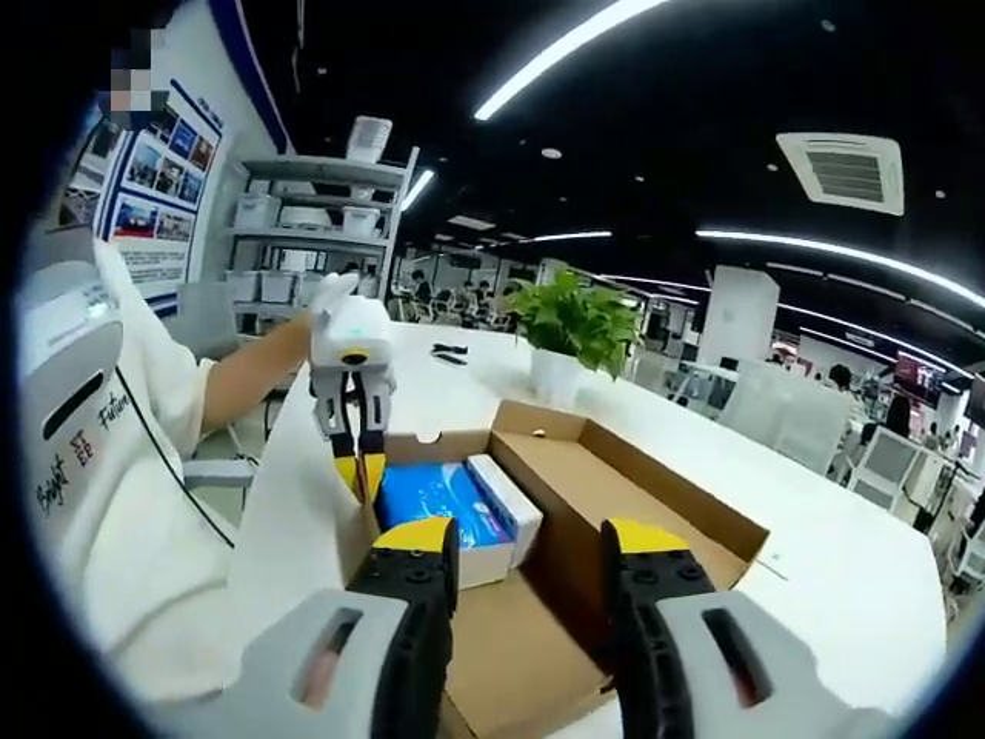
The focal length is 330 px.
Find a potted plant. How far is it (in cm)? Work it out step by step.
Location: (576, 324)
Edges: (533, 346), (635, 317)
Span in pixels = √((635 − 533)² + (346 − 317)²) = 106 px
Actual span ≈ 27.4 cm
Depth = focal length × actual span ÷ span in pixels = 330 × 27.4 ÷ 106 = 85.3 cm
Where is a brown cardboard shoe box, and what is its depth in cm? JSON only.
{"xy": [565, 478], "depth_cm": 31.7}
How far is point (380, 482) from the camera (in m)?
0.282
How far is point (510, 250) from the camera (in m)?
5.208
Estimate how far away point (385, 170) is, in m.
1.870
